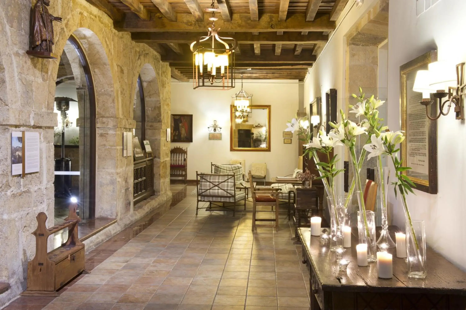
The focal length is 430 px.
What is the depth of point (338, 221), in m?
2.746
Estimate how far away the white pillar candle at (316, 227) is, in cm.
310.5
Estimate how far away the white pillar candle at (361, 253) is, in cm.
237.7
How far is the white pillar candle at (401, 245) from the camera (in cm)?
251.4
